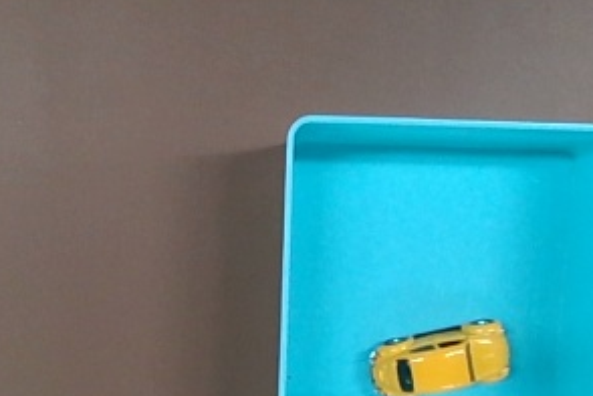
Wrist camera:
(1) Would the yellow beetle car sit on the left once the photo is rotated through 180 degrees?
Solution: Yes.
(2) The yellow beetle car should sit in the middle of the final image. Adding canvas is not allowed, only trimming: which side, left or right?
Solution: Left.
